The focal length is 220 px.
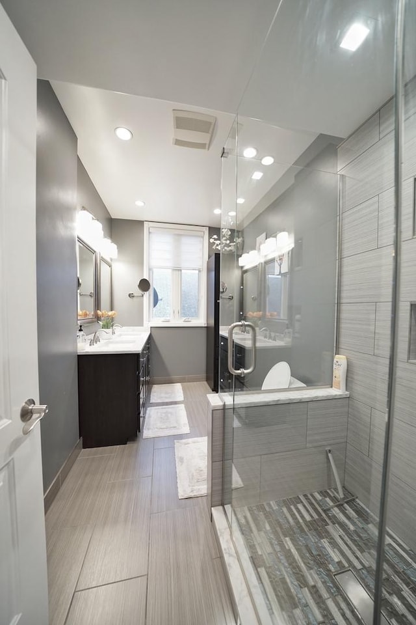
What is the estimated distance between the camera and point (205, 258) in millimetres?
3902

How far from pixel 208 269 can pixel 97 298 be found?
176 centimetres

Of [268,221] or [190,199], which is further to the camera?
[190,199]

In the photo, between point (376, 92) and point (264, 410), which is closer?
point (376, 92)

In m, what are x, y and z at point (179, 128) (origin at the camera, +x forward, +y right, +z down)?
(1.70, -0.22, -1.45)

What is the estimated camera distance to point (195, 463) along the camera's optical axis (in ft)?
5.84

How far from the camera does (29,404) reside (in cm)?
75

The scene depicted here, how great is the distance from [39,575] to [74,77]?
7.17 ft

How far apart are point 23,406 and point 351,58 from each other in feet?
5.77

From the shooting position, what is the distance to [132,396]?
2057 millimetres

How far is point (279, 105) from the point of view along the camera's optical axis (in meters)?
1.21

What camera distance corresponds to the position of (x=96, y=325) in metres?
2.79

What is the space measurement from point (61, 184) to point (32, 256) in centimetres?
116

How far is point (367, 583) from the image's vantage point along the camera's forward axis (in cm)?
62

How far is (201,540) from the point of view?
1188 millimetres

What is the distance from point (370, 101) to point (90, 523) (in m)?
2.49

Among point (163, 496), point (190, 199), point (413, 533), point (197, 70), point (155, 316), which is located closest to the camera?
point (413, 533)

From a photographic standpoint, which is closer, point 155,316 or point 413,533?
point 413,533

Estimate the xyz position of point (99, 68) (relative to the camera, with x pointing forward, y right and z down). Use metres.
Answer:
(1.07, -0.54, -1.21)

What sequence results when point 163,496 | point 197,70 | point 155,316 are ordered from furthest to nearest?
point 155,316 → point 163,496 → point 197,70

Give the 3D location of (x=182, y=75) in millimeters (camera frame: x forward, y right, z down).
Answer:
(1093, -130, -1198)

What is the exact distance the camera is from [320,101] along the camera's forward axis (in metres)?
1.04

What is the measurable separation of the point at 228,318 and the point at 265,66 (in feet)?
5.42
